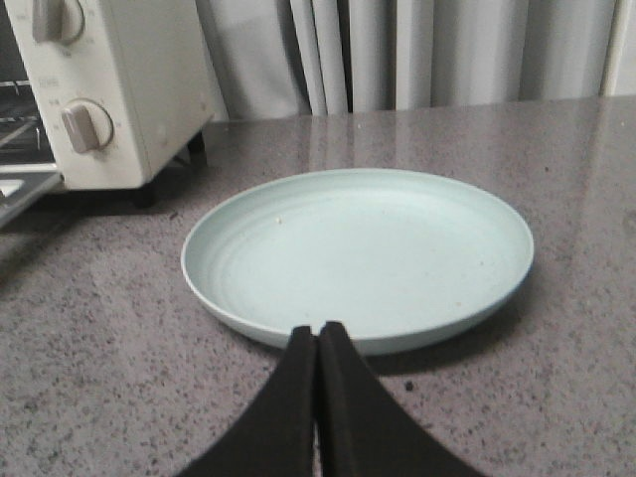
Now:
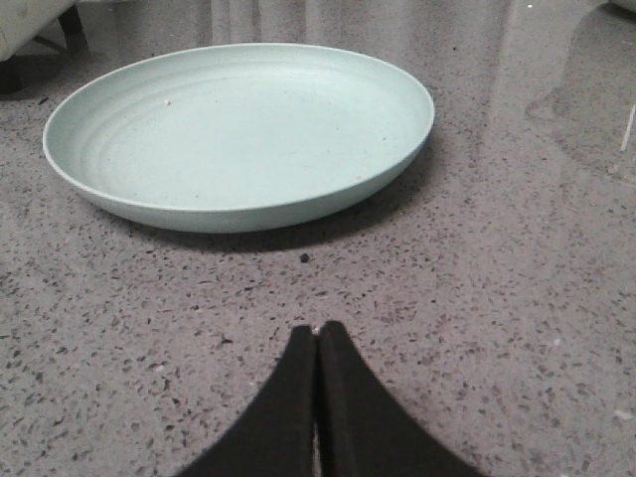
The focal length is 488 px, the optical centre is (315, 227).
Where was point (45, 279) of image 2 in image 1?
[177, 389]
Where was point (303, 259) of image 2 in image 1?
[408, 387]
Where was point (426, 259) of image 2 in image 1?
[533, 397]
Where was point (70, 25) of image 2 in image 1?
[194, 146]
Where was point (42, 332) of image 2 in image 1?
[175, 442]
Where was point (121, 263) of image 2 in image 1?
[242, 378]
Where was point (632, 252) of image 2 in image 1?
out of view
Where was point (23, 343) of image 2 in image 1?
[159, 451]
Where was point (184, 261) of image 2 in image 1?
hidden
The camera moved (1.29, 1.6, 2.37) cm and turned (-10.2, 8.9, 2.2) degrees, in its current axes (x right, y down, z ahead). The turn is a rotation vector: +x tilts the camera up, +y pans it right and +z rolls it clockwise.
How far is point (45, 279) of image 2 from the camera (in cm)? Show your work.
Same point in image 1: (177, 389)
Lens distortion: small
With the camera's turn undone = (177, 389) rotated by (10.2, -8.9, -2.2) degrees = (104, 310)
Shift in x = 104 - 45 = 59 px
Pixels from centre = 104 - 315 = -211 px
Depth = (focal length * move right - pixels from centre * move ahead) / shift = (488 * 1.29 - (-211) * 2.37) / 59 = (629.52 - (-500.07)) / 59 = 1129.59 / 59 = 19.1 cm
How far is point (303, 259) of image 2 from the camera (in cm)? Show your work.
Same point in image 1: (408, 387)
Lens distortion: small
With the camera's turn undone = (408, 387) rotated by (10.2, -8.9, -2.2) degrees = (333, 291)
Shift in y = 291 - 259 = 32 px
Pixels from centre = 291 - 227 = 64 px
Depth = (focal length * move down - pixels from centre * move ahead) / shift = (488 * 1.6 - 64 * 2.37) / 32 = (780.8 - 151.68) / 32 = 629.12 / 32 = 19.7 cm
